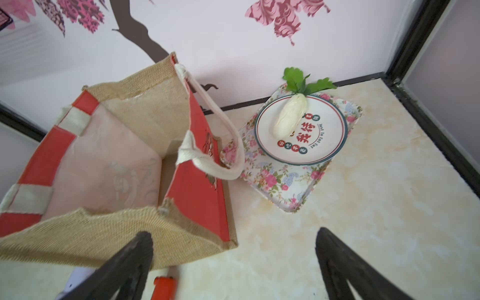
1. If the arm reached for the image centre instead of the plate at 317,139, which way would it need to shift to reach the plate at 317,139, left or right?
right
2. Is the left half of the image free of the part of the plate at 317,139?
yes
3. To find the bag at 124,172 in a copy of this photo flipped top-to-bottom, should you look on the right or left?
left
